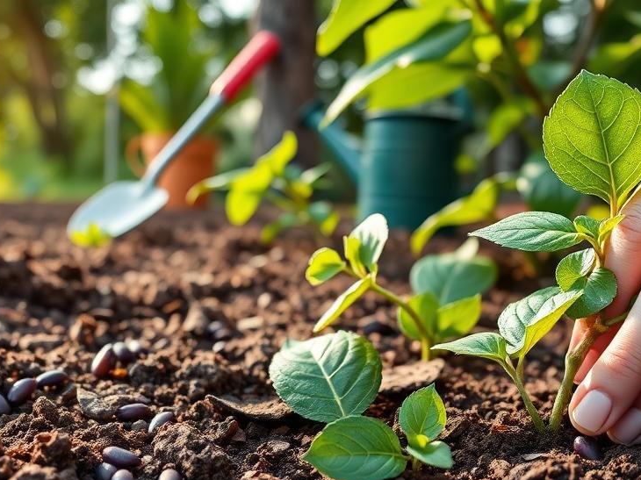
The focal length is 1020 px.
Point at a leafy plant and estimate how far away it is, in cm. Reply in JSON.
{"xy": [584, 287], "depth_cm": 33.3}
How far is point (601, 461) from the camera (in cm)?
34.3
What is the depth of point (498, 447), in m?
0.358
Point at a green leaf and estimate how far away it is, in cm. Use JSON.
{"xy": [399, 60], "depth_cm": 50.5}
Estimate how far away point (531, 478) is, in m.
0.334
